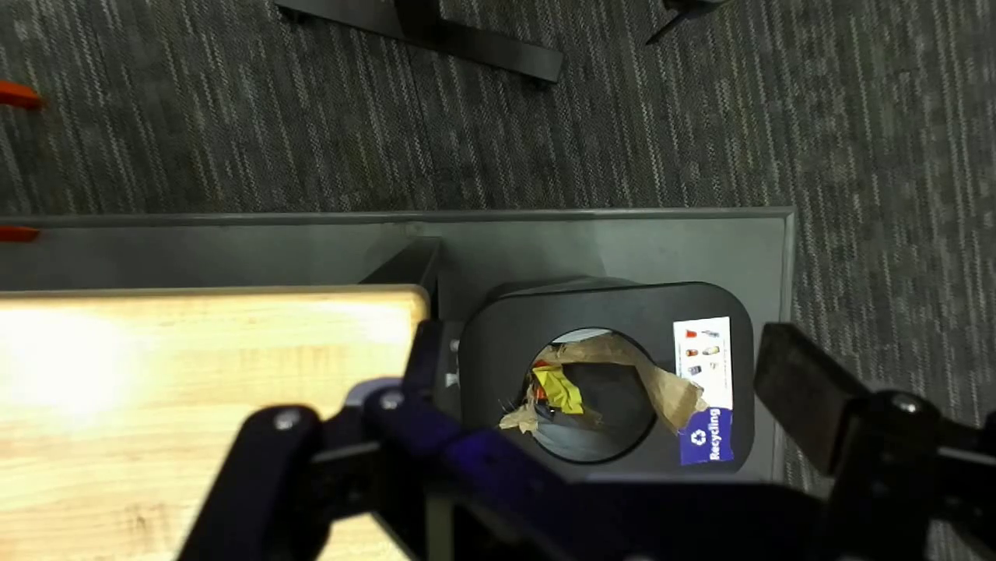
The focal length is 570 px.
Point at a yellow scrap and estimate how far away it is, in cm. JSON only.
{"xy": [559, 390], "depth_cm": 90.9}
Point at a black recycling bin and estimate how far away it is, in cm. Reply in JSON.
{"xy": [607, 306], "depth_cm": 78.7}
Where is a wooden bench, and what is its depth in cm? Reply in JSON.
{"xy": [156, 351], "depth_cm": 28.5}
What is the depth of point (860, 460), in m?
0.090
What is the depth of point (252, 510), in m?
0.084
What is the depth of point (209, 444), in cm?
29.3
